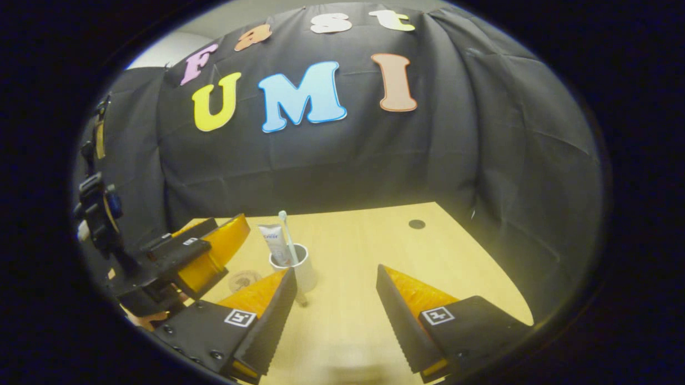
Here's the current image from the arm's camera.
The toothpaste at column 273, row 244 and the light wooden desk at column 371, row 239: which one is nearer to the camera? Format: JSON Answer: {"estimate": "toothpaste"}
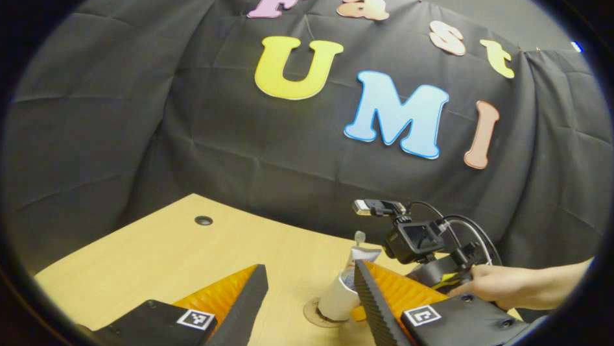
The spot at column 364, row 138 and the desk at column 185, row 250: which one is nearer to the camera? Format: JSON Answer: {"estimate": "desk at column 185, row 250"}
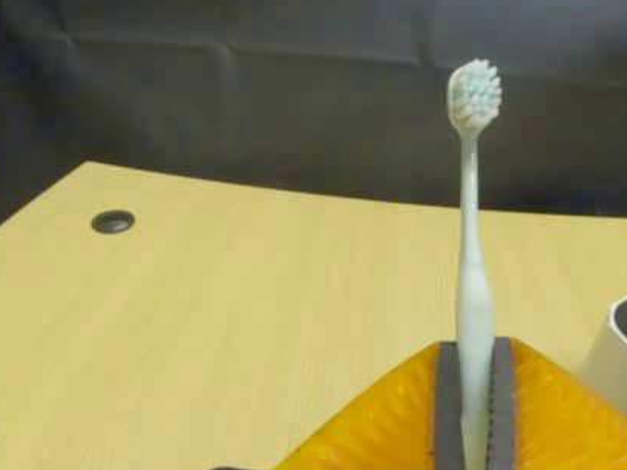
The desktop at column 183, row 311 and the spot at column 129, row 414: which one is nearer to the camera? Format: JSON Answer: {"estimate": "spot at column 129, row 414"}
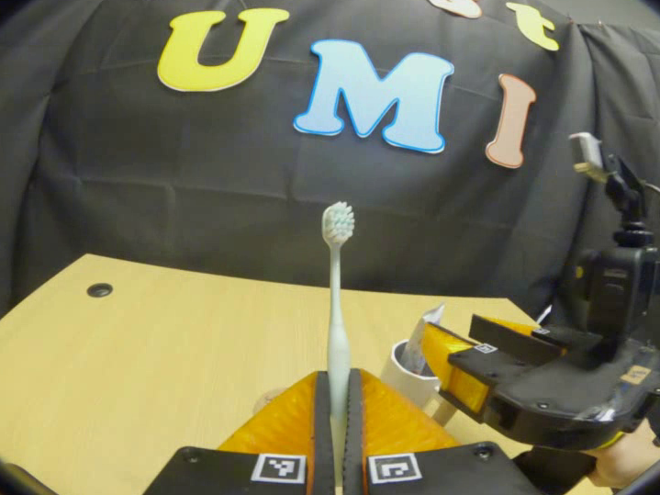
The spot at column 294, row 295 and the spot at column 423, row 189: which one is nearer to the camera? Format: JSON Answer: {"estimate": "spot at column 294, row 295"}
